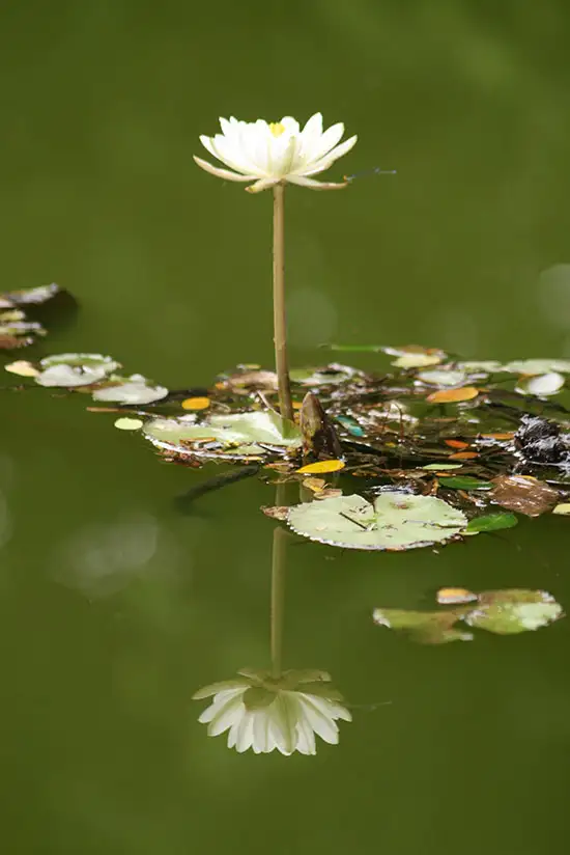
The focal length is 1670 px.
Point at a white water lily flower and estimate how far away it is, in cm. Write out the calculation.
Pixel: (275, 153)
Edge pixels: (194, 157), (353, 144)
Apparent size = √((353 − 194)² + (157 − 144)²) = 160 px
Physical size ≈ 11.4 cm
Distance = focal length × physical size / apparent size = 1670 × 11.4 / 160 = 119.0 cm
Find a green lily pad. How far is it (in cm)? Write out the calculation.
Pixel: (377, 522)
Edge pixels: (288, 520), (464, 522)
Apparent size = √((464 − 288)² + (522 − 520)²) = 176 px
Physical size ≈ 11.8 cm
Distance = focal length × physical size / apparent size = 1670 × 11.8 / 176 = 112.0 cm
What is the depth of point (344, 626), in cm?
99.9
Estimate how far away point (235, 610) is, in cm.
102.1
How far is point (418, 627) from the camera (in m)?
0.993
